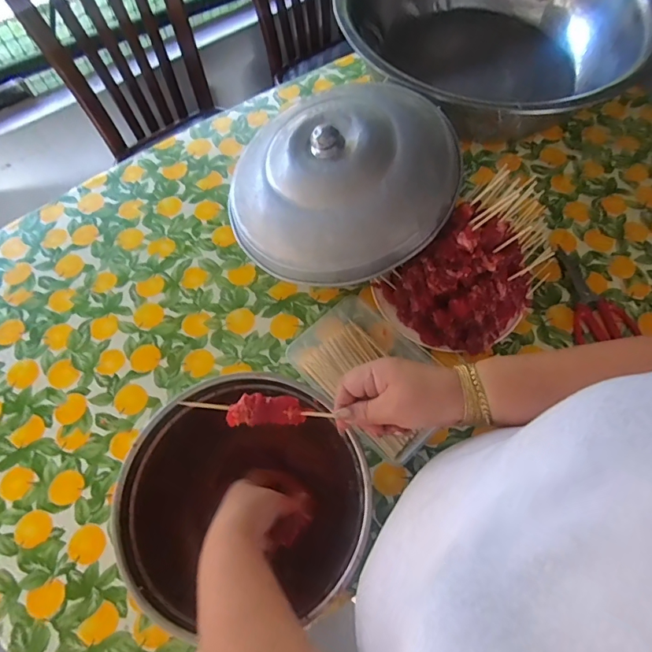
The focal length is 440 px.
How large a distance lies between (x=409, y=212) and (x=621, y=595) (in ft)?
1.743

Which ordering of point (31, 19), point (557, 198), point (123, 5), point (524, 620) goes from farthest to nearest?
point (123, 5) > point (31, 19) > point (557, 198) > point (524, 620)

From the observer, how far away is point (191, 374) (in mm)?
691

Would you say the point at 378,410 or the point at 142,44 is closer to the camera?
the point at 378,410

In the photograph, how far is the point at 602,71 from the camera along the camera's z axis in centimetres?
92.9

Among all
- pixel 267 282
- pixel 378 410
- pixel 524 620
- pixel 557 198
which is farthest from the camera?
pixel 557 198

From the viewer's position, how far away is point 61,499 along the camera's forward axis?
61.7 cm

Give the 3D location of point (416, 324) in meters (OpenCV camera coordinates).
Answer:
(0.140, -0.002, 0.677)

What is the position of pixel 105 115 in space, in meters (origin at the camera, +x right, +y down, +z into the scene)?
(-0.614, -0.585, 1.219)

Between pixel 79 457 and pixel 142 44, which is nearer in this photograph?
pixel 79 457

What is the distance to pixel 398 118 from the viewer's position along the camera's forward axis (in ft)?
2.119

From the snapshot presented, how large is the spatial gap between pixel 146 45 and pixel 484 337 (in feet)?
3.951

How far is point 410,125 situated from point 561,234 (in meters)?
0.365

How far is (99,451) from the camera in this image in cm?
64.5

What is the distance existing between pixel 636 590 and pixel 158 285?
0.739m

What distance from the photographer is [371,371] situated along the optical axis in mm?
423

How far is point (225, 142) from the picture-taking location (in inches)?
35.22

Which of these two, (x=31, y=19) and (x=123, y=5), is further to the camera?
(x=123, y=5)

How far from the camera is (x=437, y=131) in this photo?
666 mm

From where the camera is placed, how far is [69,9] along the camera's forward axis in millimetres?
1058

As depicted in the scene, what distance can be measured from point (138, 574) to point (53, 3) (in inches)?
49.35

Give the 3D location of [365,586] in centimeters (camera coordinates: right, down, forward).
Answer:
(3.3, 21.4, 36.0)

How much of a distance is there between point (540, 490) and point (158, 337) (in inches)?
24.66
